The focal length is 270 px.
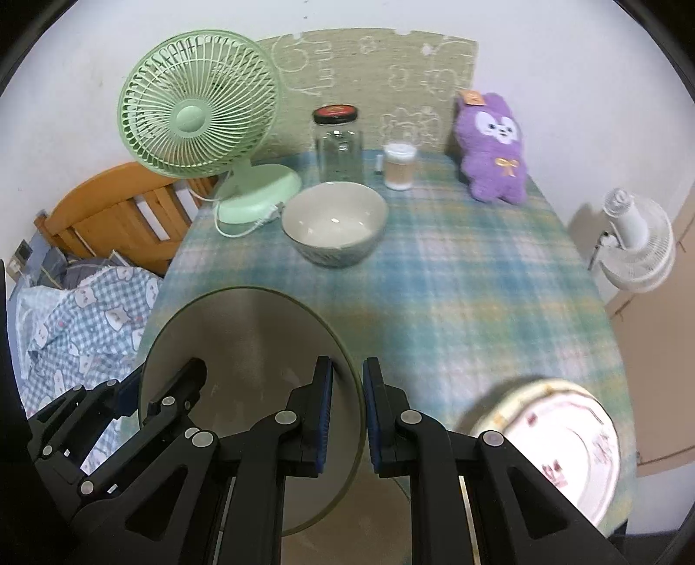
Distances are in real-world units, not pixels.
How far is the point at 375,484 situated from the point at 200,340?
0.552 ft

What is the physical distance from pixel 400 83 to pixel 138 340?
2.734 feet

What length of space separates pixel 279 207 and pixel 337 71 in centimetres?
28.2

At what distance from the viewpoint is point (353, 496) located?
169 millimetres

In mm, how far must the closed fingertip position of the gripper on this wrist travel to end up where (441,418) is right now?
161

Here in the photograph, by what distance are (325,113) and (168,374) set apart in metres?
0.39

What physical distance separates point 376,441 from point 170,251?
2.890 ft

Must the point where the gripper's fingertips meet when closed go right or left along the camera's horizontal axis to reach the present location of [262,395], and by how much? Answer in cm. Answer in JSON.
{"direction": "left", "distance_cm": 5.3}

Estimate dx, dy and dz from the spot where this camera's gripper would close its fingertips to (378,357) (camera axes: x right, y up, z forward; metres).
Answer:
(0.033, -0.025, 0.146)

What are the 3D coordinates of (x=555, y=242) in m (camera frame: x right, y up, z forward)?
(0.363, 0.096, 0.351)

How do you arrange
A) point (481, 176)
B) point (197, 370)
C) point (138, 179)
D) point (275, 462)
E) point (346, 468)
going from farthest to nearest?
point (138, 179) > point (481, 176) > point (197, 370) > point (346, 468) > point (275, 462)

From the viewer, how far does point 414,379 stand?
25.8 centimetres

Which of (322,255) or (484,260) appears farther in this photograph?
(484,260)

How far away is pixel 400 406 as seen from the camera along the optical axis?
84 mm

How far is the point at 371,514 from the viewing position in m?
0.16

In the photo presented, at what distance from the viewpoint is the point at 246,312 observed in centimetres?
13.3

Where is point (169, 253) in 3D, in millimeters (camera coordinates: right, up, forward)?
(-568, 144, 719)

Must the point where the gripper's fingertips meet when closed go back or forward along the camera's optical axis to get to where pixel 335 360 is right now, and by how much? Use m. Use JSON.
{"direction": "back", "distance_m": 0.018}

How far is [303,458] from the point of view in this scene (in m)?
0.06

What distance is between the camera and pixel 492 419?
18.9cm

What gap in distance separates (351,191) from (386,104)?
0.25 m

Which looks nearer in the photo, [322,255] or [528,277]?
[322,255]

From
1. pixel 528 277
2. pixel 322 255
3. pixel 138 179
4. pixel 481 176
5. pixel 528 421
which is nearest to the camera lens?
pixel 528 421

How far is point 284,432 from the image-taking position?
0.07 metres

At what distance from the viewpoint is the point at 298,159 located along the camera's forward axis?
502 millimetres

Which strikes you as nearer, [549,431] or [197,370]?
[197,370]

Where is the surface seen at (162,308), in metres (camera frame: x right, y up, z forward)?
(-0.269, -0.016, 0.328)
